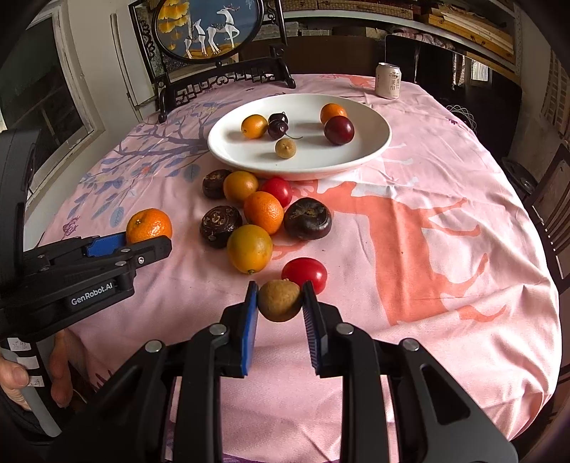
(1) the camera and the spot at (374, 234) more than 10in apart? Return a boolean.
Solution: false
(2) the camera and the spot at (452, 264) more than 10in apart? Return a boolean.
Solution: false
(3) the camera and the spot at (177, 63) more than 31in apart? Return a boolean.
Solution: true
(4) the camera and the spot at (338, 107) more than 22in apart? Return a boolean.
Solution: false
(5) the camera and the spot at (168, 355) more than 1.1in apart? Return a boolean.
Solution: true
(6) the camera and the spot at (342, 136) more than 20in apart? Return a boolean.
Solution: false
